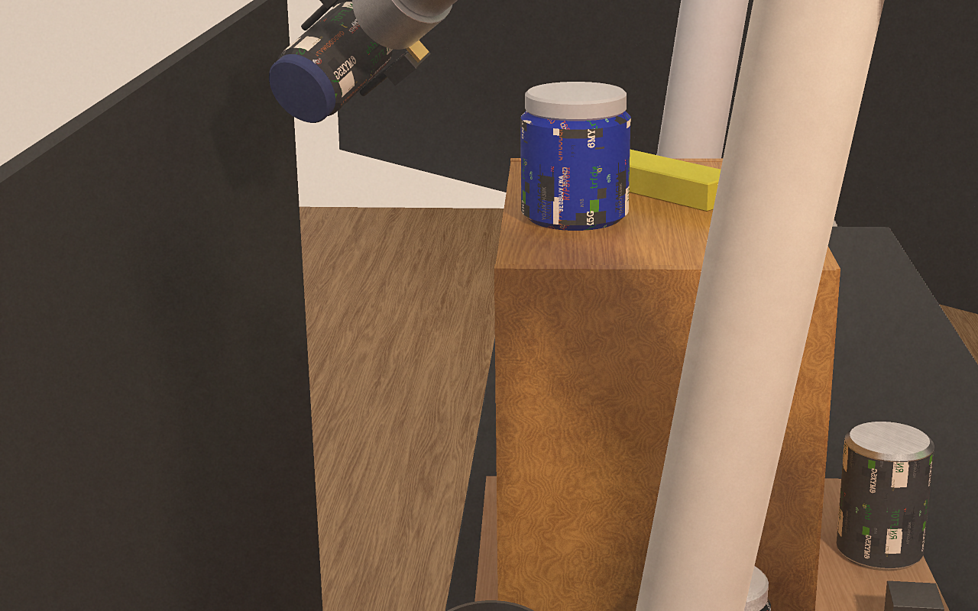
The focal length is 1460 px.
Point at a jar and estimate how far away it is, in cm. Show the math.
Pixel: (575, 156)
Edge pixels: (575, 82), (575, 230)
Size in the image = 230 − 82 = 148 px
Actual size ≈ 11.7 cm
Depth = focal length × actual size ÷ size in the image = 1460 × 11.7 ÷ 148 = 115.4 cm
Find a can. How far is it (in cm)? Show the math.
Pixel: (885, 495)
Edge pixels: (877, 570), (891, 422)
Size in the image = √((891 − 877)² + (570 − 422)²) = 149 px
Actual size ≈ 12.6 cm
Depth = focal length × actual size ÷ size in the image = 1460 × 12.6 ÷ 149 = 123.5 cm
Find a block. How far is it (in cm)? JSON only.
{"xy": [673, 180], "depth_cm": 117.3}
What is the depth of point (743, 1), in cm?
140.0
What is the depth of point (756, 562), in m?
1.098
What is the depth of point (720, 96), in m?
1.429
